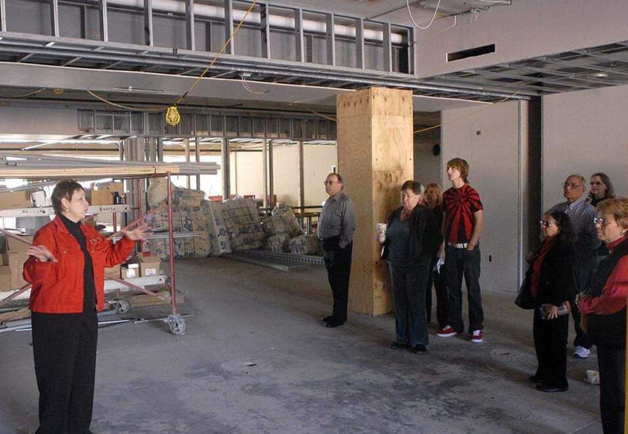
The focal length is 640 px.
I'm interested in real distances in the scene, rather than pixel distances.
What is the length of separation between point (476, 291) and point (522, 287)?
1.47 metres

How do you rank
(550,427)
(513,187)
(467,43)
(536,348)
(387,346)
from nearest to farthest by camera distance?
(550,427) < (536,348) < (387,346) < (467,43) < (513,187)

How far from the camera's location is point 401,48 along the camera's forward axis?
766 centimetres

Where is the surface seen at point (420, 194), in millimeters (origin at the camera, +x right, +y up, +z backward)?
(952, 204, -6035)

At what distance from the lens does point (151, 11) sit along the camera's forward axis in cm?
540

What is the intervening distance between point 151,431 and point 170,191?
8.54 feet

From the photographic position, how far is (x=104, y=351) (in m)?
5.86

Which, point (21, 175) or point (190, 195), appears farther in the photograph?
point (190, 195)

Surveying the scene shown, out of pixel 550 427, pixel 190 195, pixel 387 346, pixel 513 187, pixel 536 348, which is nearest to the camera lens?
pixel 550 427

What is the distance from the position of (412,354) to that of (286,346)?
115 cm

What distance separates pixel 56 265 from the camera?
134 inches

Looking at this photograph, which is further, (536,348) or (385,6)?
(385,6)

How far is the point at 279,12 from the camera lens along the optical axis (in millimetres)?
6381

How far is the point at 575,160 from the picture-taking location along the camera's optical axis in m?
9.02

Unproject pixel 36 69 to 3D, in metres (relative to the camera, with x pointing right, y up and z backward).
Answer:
(-2.55, 1.36, -5.62)

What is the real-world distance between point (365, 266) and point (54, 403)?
15.3ft

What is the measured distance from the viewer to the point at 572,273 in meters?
4.68

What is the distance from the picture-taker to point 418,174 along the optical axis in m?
21.5

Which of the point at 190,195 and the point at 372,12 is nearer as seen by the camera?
the point at 372,12

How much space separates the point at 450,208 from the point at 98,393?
3.69m

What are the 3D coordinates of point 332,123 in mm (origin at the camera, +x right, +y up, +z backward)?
(419, 2278, -15817)

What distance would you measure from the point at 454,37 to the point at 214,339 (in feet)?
13.8

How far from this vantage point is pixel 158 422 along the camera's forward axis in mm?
4146
